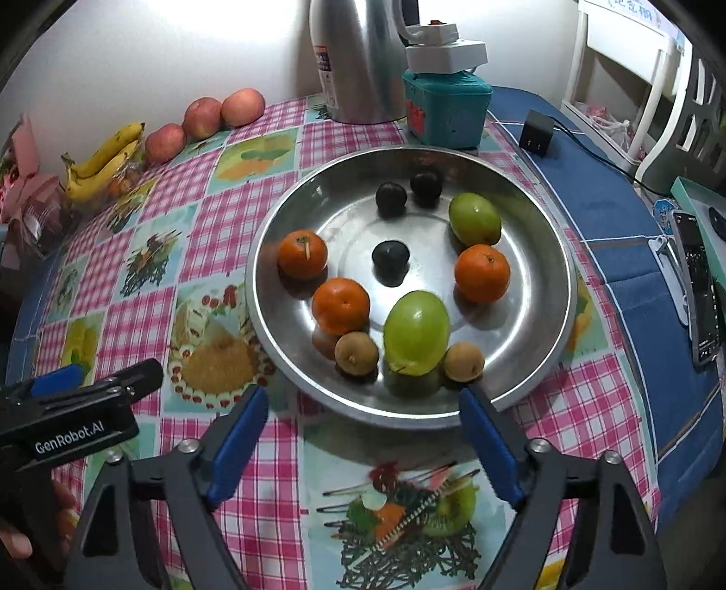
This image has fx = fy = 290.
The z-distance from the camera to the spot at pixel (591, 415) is 13.3 centimetres.
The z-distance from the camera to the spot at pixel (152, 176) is 36.4 centimetres.
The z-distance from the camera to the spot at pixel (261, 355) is 18.9 centimetres.
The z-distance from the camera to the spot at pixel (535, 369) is 13.4 centimetres.
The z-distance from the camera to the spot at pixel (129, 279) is 24.9 centimetres.
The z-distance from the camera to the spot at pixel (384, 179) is 24.7 centimetres.
